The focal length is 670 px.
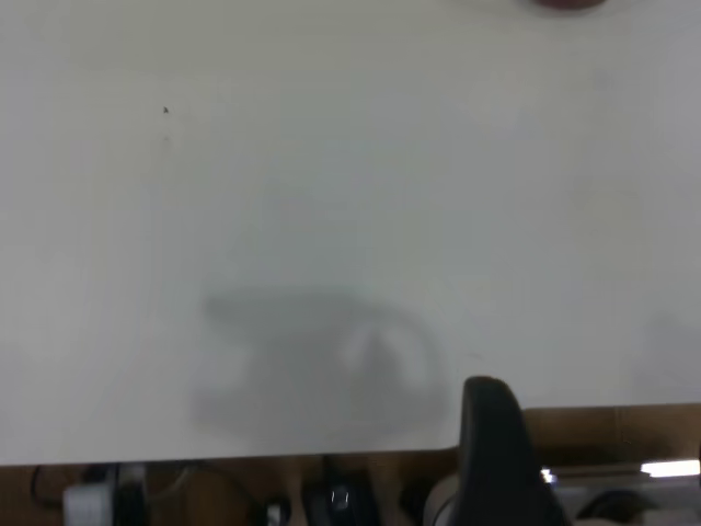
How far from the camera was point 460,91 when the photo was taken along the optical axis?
1.508 feet

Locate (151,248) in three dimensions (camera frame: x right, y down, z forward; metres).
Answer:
(-0.138, -0.015, 0.451)

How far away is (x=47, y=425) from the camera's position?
0.444 meters

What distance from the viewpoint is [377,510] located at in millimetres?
1226

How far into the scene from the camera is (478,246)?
45.3 centimetres

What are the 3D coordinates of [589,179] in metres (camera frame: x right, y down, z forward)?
(0.157, -0.062, 0.456)

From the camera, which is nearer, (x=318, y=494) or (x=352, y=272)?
(x=352, y=272)

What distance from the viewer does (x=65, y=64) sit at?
1.502ft

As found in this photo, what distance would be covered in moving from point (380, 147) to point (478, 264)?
104 mm

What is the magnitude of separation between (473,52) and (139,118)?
0.759ft

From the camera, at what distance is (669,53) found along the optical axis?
1.518 feet

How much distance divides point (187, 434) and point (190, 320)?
0.246 feet

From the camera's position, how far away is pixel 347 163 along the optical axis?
0.456m

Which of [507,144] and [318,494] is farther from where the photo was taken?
[318,494]

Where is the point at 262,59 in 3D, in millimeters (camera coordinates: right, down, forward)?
(-65, -144, 460)

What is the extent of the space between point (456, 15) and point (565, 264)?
0.186 meters

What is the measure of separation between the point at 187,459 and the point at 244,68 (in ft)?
0.869

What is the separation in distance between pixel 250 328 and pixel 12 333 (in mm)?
156

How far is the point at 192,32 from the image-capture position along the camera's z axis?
0.460 metres

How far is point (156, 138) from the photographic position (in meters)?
0.455

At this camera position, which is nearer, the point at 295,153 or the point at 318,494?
the point at 295,153
